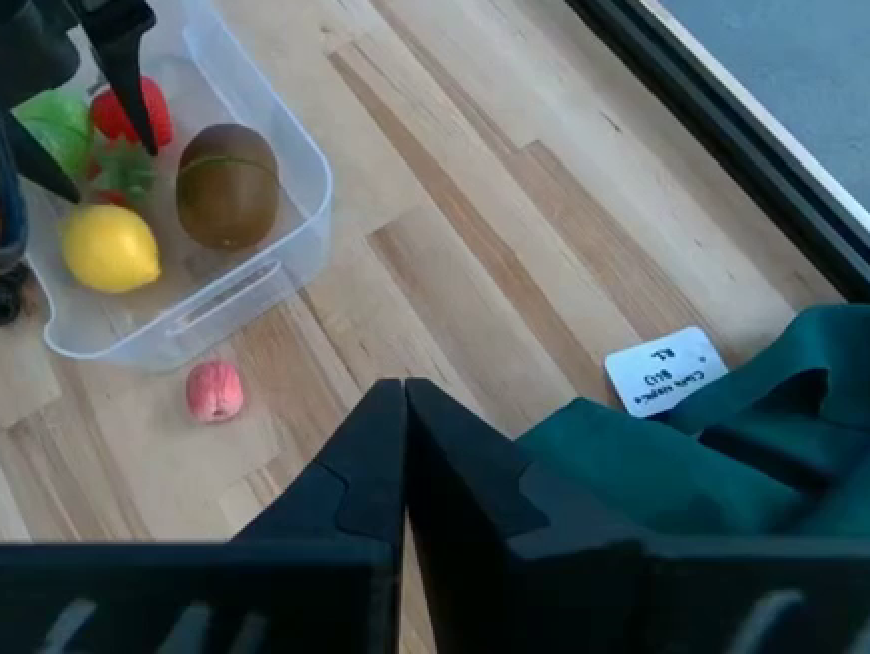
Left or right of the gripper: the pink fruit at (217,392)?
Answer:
left
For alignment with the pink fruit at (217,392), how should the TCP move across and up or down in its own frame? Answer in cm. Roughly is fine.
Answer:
left by 7, then down by 10
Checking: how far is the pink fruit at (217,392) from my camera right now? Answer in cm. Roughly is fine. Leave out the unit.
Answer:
33
